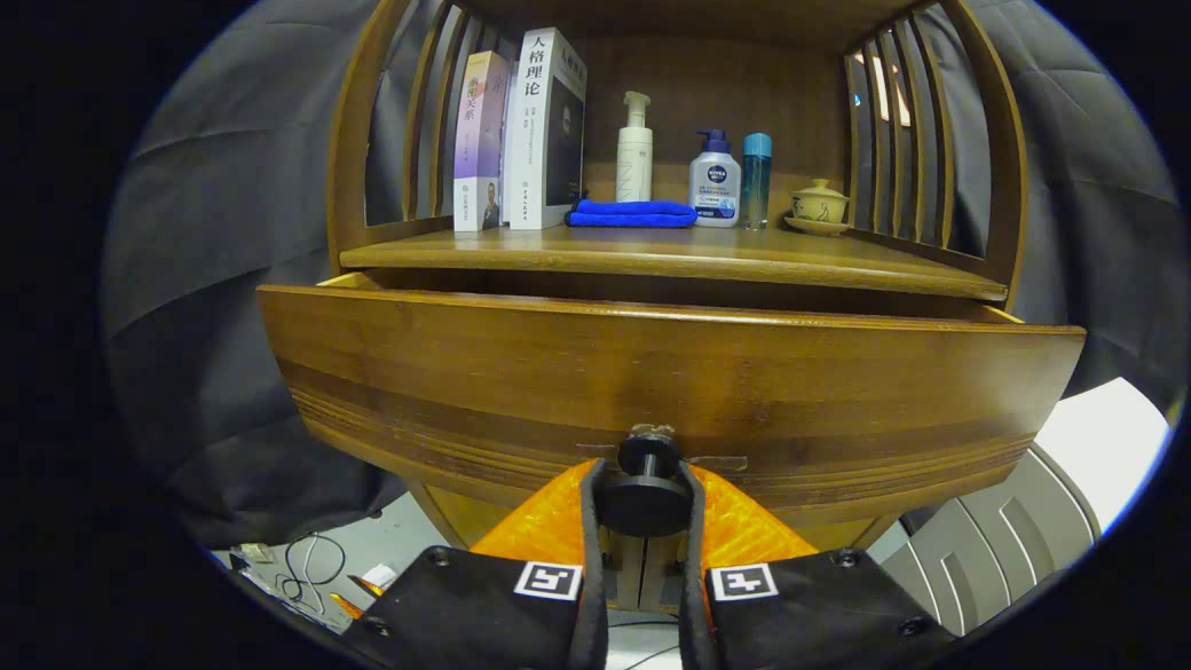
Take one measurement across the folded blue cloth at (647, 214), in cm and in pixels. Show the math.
True size: about 13.2 cm
Opposite edges: (569, 213), (696, 215)
Size in the image = sqrt((696 - 569)^2 + (215 - 213)^2) = 127 px
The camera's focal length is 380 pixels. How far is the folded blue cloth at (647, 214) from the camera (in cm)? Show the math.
Depth = focal length * true size / size in the image = 380 * 13.2 / 127 = 39.5 cm
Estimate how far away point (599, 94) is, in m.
0.46
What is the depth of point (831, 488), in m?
0.16
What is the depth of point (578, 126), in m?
0.43
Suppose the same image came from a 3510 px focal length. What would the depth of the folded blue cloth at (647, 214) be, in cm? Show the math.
Depth = focal length * true size / size in the image = 3510 * 13.2 / 127 = 364.8 cm
